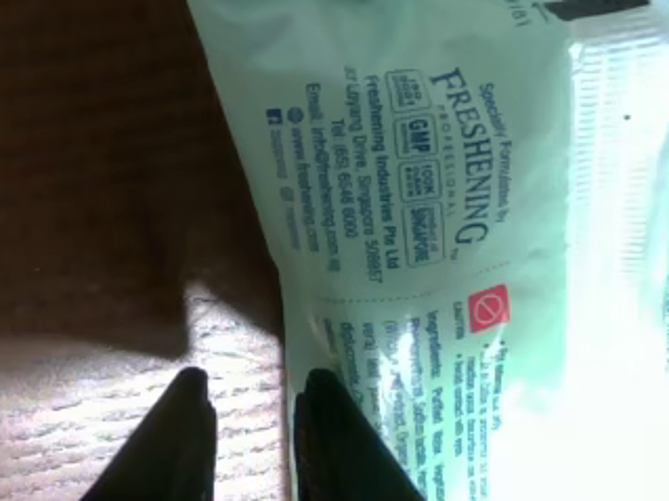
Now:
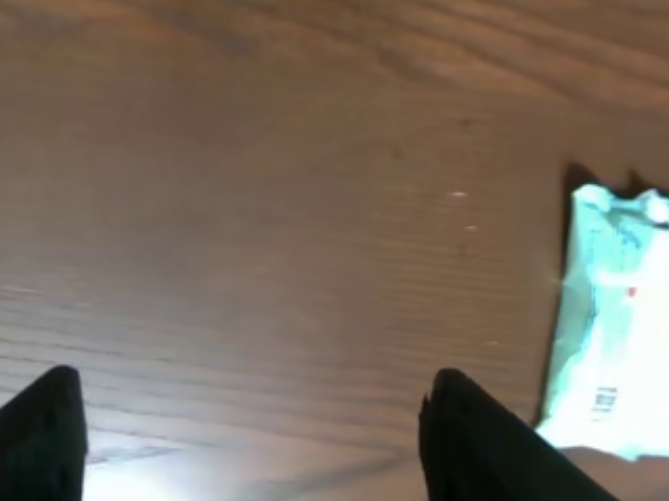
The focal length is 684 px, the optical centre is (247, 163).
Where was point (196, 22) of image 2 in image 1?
out of view
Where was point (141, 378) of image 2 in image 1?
out of view
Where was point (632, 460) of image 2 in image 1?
out of view
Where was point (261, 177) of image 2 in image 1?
out of view
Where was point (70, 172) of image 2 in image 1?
out of view
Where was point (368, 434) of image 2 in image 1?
out of view
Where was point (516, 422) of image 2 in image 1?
on the gripper
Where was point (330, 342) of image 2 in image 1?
out of view
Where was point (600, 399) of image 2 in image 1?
out of view
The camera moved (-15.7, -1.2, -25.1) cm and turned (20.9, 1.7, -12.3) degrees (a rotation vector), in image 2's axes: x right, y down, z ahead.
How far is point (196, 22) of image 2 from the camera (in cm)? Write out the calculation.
Match in image 1: out of view, so can't triangulate
Depth by eye ~ 31.0 cm
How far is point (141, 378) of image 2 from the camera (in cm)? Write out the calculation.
Match in image 1: out of view, so can't triangulate
Depth by eye ~ 30.6 cm
